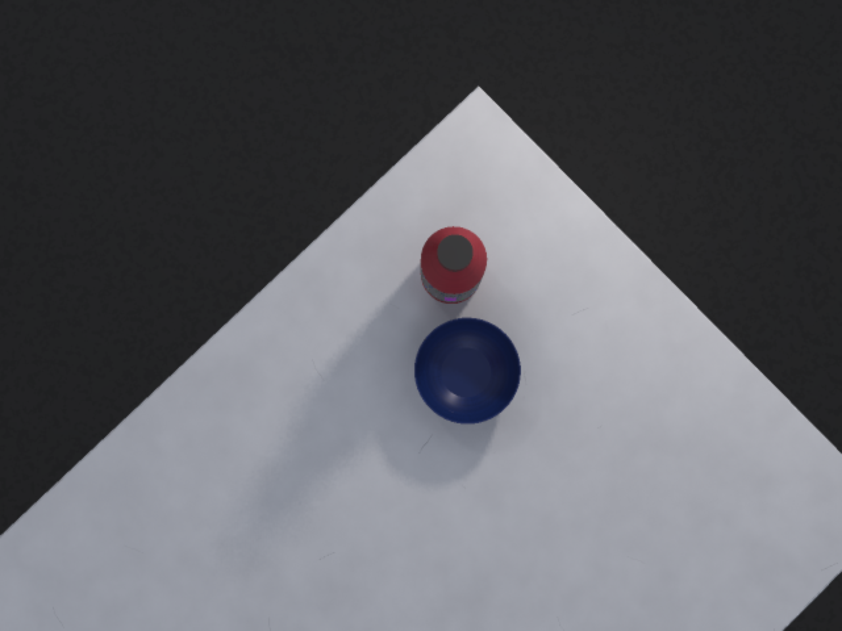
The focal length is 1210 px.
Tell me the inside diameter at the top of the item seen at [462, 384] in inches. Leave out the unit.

3.7

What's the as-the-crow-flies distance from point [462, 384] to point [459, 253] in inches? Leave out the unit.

6.8

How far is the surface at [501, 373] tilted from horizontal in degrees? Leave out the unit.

37

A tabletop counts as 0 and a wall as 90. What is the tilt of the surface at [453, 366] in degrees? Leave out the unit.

0

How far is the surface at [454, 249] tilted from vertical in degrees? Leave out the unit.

90

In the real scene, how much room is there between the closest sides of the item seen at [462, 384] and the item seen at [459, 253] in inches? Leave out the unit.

0.7

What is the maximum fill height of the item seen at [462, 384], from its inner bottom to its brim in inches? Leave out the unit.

1.4

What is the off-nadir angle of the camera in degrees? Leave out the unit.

6

